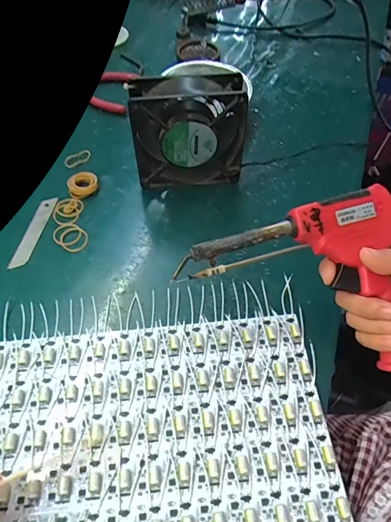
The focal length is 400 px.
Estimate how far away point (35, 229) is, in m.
0.441
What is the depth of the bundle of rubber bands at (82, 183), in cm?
47.8
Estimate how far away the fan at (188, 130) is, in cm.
44.9
